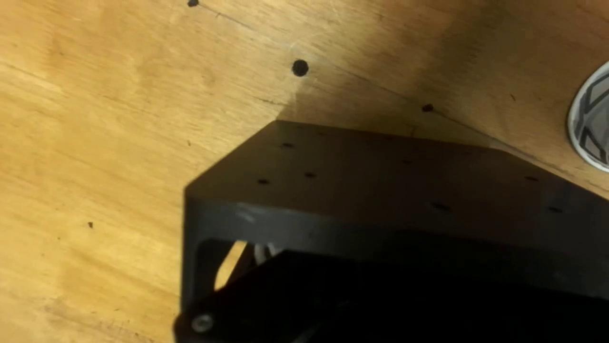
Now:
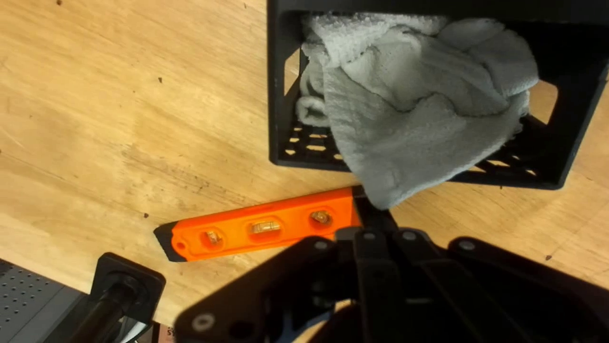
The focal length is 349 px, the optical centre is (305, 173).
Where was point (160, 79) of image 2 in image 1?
[90, 224]
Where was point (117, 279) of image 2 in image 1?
out of view
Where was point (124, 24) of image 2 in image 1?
[47, 165]
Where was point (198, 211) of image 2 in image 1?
out of view
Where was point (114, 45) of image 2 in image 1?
[35, 188]
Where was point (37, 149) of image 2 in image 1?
out of view
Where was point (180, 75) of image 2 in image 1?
[114, 219]
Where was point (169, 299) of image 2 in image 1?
out of view
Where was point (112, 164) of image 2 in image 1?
[32, 321]
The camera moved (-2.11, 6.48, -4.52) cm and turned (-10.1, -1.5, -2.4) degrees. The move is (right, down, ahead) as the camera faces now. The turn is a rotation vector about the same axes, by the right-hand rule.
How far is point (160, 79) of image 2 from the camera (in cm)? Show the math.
Same point in image 1: (90, 224)
Lens distortion: small
Without the rotation = (90, 224) rotated by (10.1, 1.5, 2.4) degrees = (103, 153)
Disparity in y = 153 − 79 = 74 px
Pixels from centre = 153 − 173 = -20 px
Depth = (focal length × move down − pixels from centre × move ahead) / disparity = (349 × 6.48 − (-20) × (-4.52)) / 74 = (2261.52 − 90.4) / 74 = 2171.12 / 74 = 29.3 cm
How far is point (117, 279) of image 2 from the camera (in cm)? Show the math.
Same point in image 1: out of view, so can't triangulate
Estimated depth ≈ 38.6 cm
